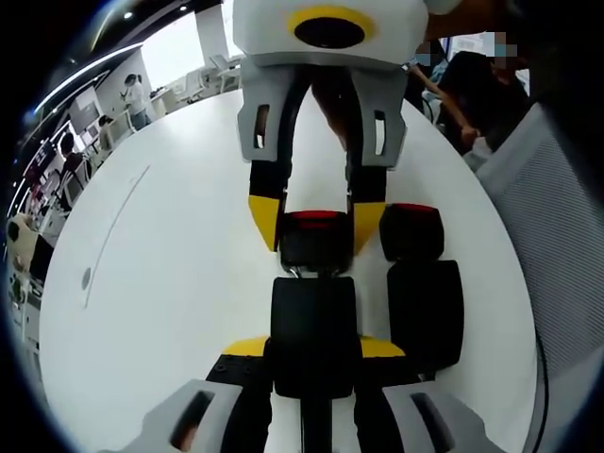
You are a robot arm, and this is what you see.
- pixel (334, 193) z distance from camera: 19.6 cm
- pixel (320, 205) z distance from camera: 18.9 cm
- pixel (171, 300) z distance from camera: 14.3 cm
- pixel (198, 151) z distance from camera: 27.0 cm
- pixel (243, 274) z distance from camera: 15.5 cm
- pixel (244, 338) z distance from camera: 12.9 cm
